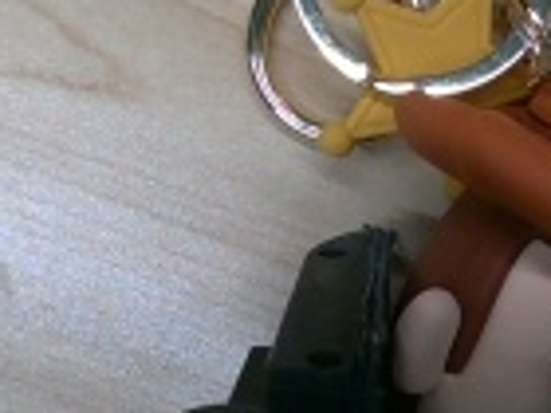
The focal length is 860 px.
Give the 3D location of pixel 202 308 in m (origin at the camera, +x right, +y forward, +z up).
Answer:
(-0.009, 0.114, -0.013)

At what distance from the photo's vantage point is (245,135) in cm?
11.2

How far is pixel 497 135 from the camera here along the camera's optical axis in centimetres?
7.4

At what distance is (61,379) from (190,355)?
0.018 m

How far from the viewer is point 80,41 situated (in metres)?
0.115

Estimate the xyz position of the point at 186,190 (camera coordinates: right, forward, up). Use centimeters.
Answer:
(-1.1, 11.3, 0.2)

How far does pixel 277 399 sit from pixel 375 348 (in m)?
0.012

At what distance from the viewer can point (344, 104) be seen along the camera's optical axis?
0.109m

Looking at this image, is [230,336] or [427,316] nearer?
[427,316]

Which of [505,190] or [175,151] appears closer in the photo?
[505,190]

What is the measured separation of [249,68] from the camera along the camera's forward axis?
11.1 cm

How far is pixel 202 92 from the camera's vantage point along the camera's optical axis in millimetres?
112

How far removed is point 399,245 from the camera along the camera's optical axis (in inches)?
4.21

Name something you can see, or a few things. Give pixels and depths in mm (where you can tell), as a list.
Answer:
- yellow star charm (427, 45): 83 mm
- thin metal rings (289, 64)

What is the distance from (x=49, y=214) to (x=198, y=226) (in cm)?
1.9

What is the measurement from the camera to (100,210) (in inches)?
4.55
